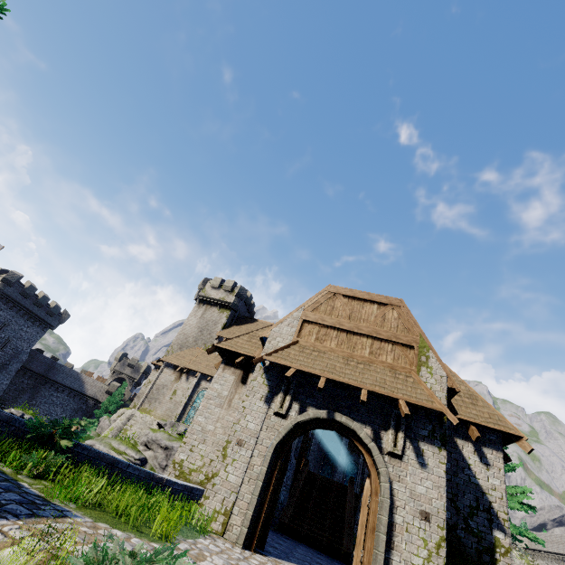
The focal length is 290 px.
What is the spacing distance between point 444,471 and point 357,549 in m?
3.16

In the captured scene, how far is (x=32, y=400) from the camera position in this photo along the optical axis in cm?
4607

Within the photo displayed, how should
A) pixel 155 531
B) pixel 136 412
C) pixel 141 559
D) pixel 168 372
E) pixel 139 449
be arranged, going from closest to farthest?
pixel 141 559 < pixel 155 531 < pixel 139 449 < pixel 136 412 < pixel 168 372

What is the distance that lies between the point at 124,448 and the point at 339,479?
22033mm

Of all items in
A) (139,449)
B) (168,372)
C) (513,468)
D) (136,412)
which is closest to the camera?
(139,449)

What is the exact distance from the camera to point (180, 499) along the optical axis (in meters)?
9.05

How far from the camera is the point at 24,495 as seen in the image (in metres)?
4.68

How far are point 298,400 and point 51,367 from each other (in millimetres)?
56030

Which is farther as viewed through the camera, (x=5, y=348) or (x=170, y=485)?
(x=5, y=348)

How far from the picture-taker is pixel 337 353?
420 inches

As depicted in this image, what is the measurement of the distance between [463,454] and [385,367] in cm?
473

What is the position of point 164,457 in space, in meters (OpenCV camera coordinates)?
(-6.45, 9.62, 15.77)

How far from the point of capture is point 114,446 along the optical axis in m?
15.3

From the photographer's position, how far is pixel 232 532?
7.85m

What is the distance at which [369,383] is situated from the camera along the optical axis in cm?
930

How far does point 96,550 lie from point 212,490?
6.96 meters

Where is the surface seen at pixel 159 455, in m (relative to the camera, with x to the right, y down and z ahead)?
(-6.81, 9.63, 16.02)

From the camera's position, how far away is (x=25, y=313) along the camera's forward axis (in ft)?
139

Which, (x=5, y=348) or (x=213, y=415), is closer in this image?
(x=213, y=415)

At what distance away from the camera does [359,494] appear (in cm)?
1809

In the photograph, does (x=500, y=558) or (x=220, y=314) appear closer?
(x=500, y=558)

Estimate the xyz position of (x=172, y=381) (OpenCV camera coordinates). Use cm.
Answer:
(-1253, 1134, 3286)

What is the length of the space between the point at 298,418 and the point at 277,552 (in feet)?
13.3
